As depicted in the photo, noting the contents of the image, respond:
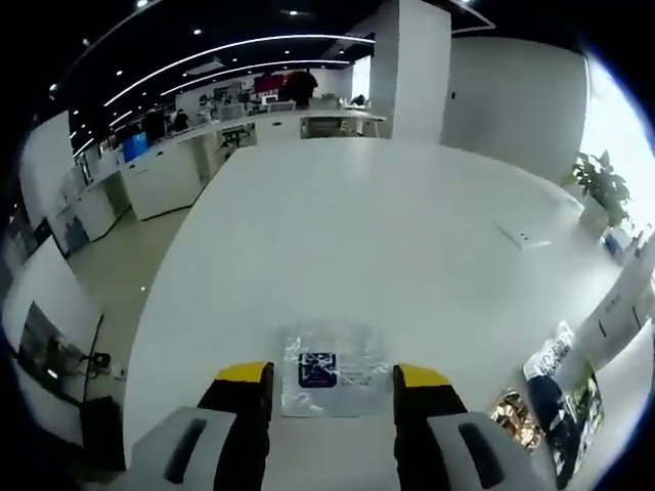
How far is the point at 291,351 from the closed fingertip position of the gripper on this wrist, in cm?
2.5

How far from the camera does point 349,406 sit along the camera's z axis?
0.305 ft

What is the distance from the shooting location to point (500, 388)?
0.090 meters

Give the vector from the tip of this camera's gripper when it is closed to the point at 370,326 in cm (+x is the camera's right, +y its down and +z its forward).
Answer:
(2.4, -1.4, 0.4)

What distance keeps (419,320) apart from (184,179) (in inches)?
91.34

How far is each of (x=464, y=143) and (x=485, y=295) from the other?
3.126 metres

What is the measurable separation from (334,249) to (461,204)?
210mm

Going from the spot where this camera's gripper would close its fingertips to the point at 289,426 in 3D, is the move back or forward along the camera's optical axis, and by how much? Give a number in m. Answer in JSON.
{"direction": "back", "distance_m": 0.039}

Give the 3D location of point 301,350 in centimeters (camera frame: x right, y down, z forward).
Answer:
(-1.9, 4.6, 11.4)

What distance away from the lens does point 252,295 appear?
146mm

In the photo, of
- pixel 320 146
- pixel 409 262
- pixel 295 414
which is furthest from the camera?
pixel 320 146

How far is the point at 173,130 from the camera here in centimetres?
284.7

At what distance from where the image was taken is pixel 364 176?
31.0cm

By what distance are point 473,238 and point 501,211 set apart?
5.71 inches

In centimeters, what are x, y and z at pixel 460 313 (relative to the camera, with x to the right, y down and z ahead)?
(8.9, 3.3, 13.4)

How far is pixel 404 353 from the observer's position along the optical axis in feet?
0.378

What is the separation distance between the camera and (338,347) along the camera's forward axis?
0.383ft

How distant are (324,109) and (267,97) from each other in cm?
210.9

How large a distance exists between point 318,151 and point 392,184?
22.2 cm

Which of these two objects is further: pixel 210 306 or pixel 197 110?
pixel 197 110

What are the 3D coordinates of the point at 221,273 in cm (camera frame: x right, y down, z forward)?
(-9.4, 0.5, 16.1)

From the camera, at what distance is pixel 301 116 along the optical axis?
151.3 centimetres

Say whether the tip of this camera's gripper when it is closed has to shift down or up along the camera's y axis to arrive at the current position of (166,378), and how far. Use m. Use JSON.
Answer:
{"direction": "down", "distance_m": 0.021}

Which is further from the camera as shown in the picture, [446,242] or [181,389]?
[446,242]

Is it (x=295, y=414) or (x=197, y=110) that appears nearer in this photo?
(x=295, y=414)

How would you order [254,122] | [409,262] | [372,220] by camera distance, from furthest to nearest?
[254,122] → [372,220] → [409,262]

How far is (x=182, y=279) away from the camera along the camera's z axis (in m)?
0.155
